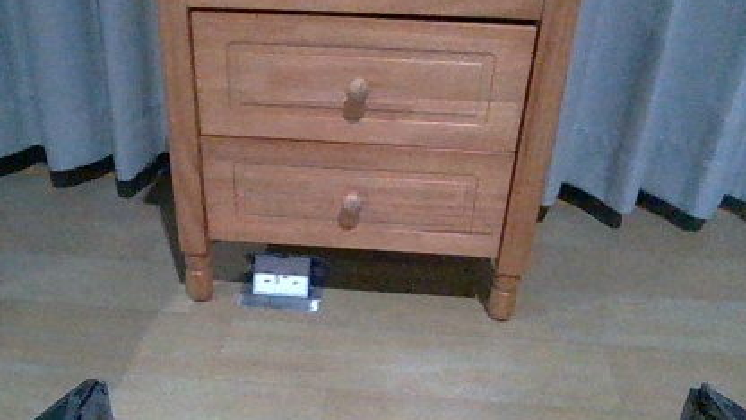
(1) is the drawer at x=343, y=79 less than 32 cm across
(Y/N)
Solution: Y
(2) where is the nightstand at x=368, y=49 relative to the drawer at x=343, y=79 in camera left/right, up/down, forward/back terms? [cm] Count right and down and forward as positive.
Solution: 2.7, -2.9, -2.0
